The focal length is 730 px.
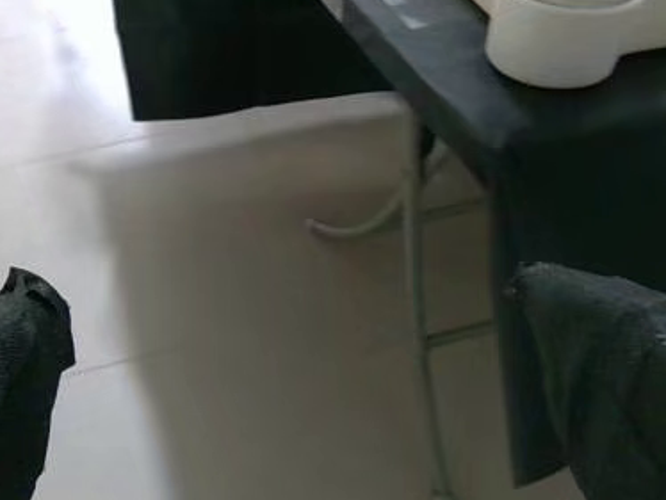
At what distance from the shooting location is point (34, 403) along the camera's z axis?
0.282ft

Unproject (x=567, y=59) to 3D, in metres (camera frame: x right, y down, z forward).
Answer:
(0.097, -0.080, 0.316)

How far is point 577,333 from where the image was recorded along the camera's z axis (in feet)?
0.304

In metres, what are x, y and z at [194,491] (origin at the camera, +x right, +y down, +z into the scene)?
(-0.174, 0.305, 0.916)

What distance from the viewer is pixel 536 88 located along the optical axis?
12.85 inches

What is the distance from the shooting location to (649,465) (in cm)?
7.9

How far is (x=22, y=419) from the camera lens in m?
0.082

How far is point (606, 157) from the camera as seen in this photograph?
31.1 cm

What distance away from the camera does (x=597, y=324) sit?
0.089 metres

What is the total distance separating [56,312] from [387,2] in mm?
332

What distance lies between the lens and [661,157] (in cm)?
32.0

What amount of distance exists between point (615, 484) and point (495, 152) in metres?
0.229

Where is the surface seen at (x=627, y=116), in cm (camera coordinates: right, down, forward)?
(11.8, -5.4, 30.9)

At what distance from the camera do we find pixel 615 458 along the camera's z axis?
8.5 cm

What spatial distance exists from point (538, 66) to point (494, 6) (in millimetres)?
36
